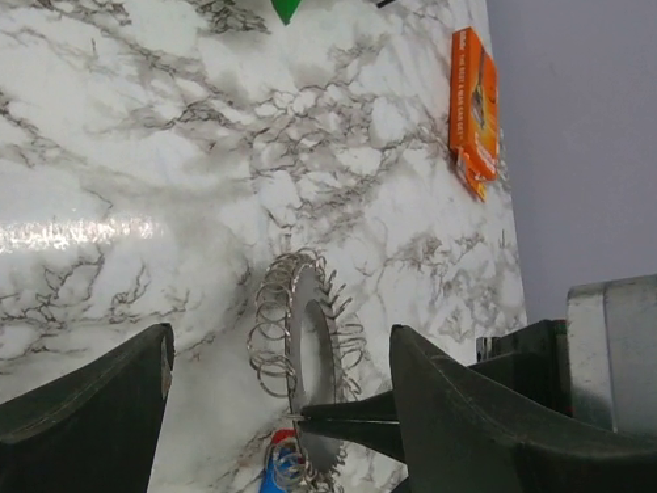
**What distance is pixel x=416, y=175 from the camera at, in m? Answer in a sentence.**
From the viewpoint of this photo, pixel x=416, y=175 is 0.550 metres away.

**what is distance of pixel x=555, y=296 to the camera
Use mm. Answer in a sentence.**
Pixel x=555, y=296 has a depth from the camera of 839 millimetres.

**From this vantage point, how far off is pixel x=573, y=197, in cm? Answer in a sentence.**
The estimated depth of pixel x=573, y=197 from the camera is 81.8 centimetres.

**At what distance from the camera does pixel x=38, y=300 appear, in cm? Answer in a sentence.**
The depth of pixel x=38, y=300 is 21.8 centimetres.

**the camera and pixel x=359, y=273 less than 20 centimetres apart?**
No

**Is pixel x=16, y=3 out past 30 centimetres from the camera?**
No

